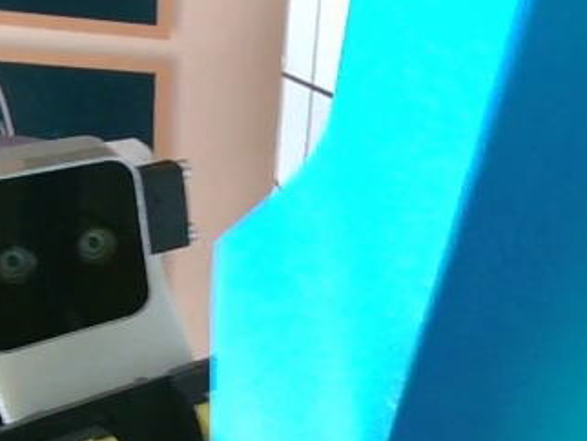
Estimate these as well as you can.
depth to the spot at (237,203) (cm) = 73.1
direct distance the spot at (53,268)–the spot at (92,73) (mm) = 537
